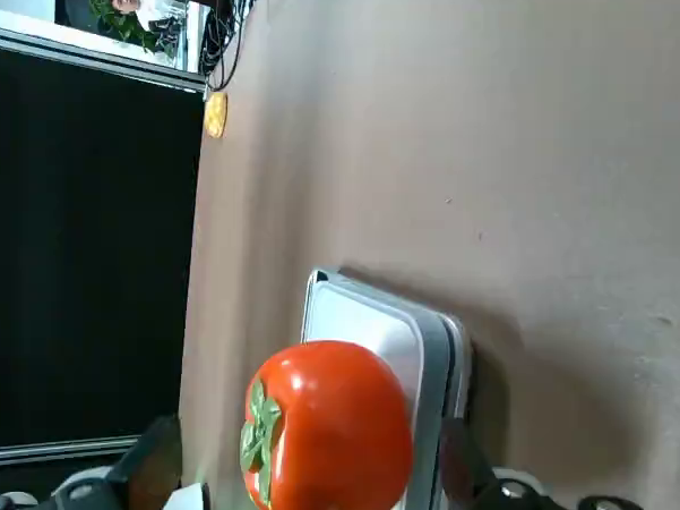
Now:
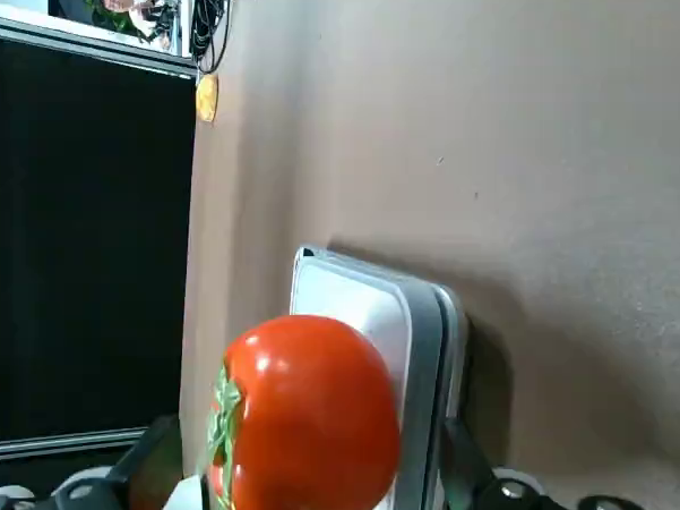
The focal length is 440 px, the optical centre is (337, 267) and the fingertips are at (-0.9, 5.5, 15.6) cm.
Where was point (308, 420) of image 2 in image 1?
[336, 433]
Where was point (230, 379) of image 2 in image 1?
[267, 396]
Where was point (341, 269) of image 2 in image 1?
[355, 295]
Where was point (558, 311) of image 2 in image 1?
[550, 342]
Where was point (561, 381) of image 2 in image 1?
[553, 403]
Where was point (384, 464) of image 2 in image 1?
[399, 471]
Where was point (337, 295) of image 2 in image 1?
[353, 319]
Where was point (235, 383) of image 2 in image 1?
[275, 400]
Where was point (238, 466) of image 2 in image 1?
[275, 472]
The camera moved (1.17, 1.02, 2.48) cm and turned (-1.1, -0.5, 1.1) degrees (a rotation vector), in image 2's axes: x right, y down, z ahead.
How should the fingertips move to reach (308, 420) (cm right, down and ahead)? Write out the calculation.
Same point in image 1: (336, 433)
Lens distortion: small
Without the rotation = (336, 433) rotated by (1.1, 0.5, -1.1) degrees = (343, 423)
Parallax in x = 343 - 308 = 35 px
Pixels from centre = 343 - 337 = 6 px
Depth = (focal length · move right - pixels from centre · move ahead) / parallax = (440 · 1.17 - 6 · 2.48) / 35 = (514.8 - 14.88) / 35 = 499.92 / 35 = 14.3 cm
Right of the camera = (x - centre x) · depth / focal length = (308 - 337) · 14.3 / 440 = -0.9 cm
Down from the camera = (y - centre y) · depth / focal length = (420 - 267) · 14.3 / 440 = 5.0 cm
From the fingertips = (right, down, depth) - fingertips = (-0.9, 5.0, 14.3) - (-0.9, 5.5, 15.6) = (0.0, -0.5, -1.3) cm
Is that point where the fingertips would close? yes
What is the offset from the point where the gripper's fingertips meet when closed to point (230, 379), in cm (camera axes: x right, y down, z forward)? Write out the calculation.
Same point in image 1: (267, 396)
Lens distortion: small
Without the rotation = (267, 396) rotated by (1.1, 0.5, -1.1) degrees = (274, 388)
Parallax in x = 274 - 230 = 44 px
Pixels from centre = 274 - 337 = -63 px
Depth = (focal length · move right - pixels from centre · move ahead) / parallax = (440 · 1.17 - (-63) · 2.48) / 44 = (514.8 - (-156.24)) / 44 = 671.04 / 44 = 15.3 cm
Right of the camera = (x - centre x) · depth / focal length = (230 - 337) · 15.3 / 440 = -3.7 cm
Down from the camera = (y - centre y) · depth / focal length = (379 - 267) · 15.3 / 440 = 3.9 cm
From the fingertips = (right, down, depth) - fingertips = (-3.7, 3.9, 15.3) - (-0.9, 5.5, 15.6) = (-2.8, -1.6, -0.3) cm
Is that point where the fingertips would close? maybe
